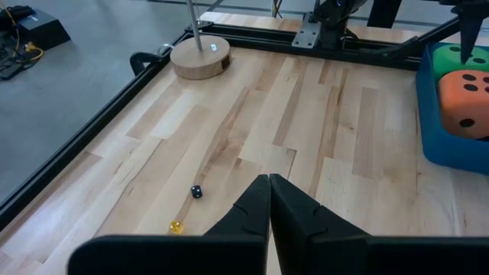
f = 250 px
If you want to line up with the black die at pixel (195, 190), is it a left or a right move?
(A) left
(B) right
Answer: (A)
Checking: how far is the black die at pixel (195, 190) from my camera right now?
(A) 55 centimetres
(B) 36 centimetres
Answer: (B)
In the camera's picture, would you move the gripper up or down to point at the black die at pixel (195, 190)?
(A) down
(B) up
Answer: (A)
